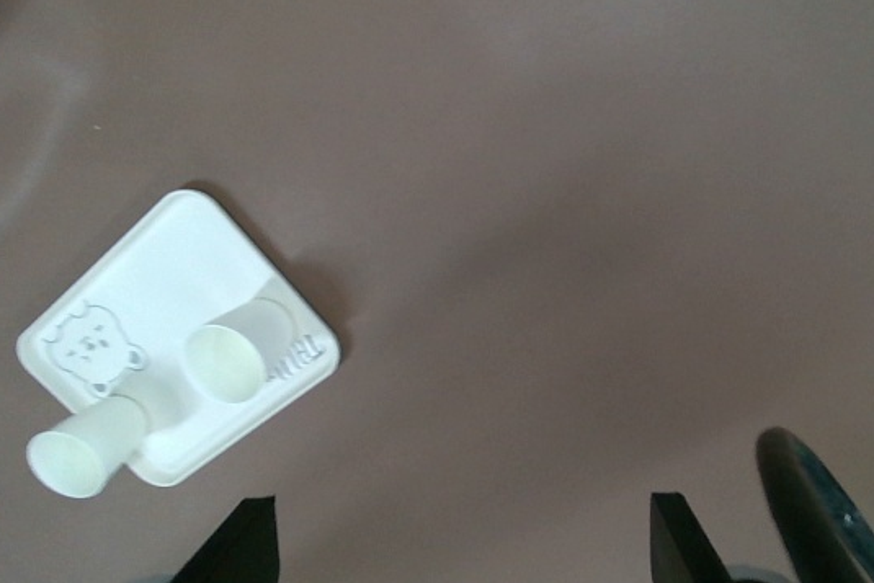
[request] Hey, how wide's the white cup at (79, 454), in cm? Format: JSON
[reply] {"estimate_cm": 6.9}
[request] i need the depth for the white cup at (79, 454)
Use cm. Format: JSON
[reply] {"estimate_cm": 58.8}
